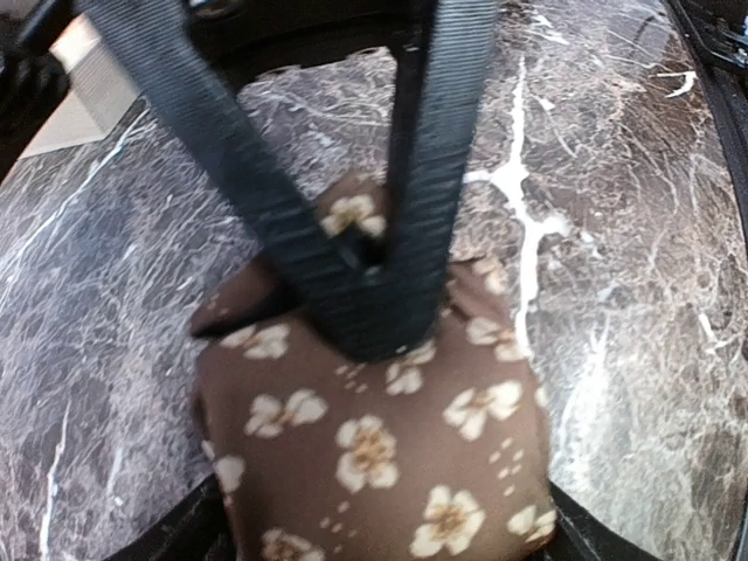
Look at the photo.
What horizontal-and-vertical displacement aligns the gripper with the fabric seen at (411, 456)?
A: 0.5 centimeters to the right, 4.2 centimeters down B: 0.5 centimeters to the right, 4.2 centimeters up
B: 0.5 centimeters to the right, 4.2 centimeters up
